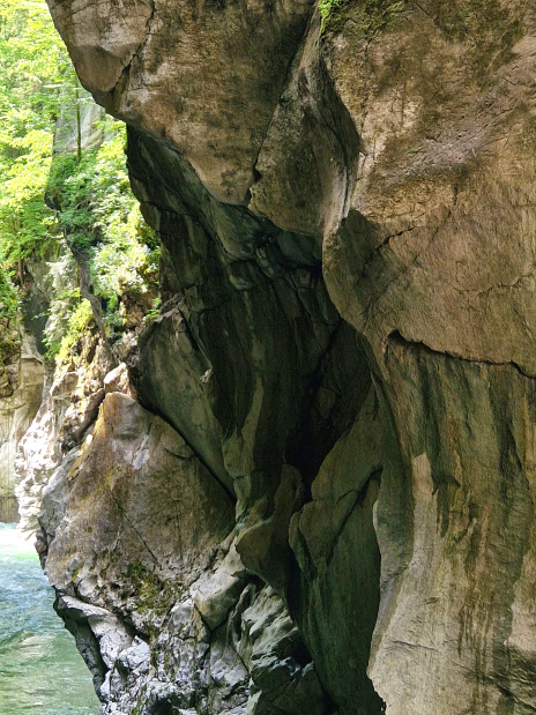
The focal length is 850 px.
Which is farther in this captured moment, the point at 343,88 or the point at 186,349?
the point at 186,349

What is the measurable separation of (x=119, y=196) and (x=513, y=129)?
50.6ft

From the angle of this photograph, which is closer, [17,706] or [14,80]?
[17,706]

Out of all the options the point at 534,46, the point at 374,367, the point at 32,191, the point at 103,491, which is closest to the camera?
the point at 534,46

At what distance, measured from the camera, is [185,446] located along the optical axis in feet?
53.5

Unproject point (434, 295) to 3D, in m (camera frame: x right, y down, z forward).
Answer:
(1.16, -0.43, 6.02)

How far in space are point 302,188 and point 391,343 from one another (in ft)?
6.42

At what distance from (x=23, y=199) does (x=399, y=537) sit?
2296cm

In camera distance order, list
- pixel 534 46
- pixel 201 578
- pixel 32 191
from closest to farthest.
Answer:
pixel 534 46 < pixel 201 578 < pixel 32 191

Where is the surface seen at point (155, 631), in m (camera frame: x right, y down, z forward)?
(-1.95, 4.72, 14.53)

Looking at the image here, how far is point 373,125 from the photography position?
239 inches

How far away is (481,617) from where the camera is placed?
5.76 m

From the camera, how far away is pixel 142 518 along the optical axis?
645 inches

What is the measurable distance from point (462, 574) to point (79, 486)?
13.4 m

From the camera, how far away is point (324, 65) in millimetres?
6419

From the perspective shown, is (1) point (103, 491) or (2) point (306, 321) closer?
(2) point (306, 321)

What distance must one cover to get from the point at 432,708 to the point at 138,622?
10.2 m

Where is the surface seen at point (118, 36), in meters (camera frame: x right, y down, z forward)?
(-1.42, -3.04, 8.09)

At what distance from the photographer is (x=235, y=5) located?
7.92 metres

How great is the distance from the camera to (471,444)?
6057 mm

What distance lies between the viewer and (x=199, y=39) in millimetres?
8014

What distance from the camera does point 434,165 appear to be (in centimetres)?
589

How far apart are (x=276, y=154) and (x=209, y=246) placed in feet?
11.0
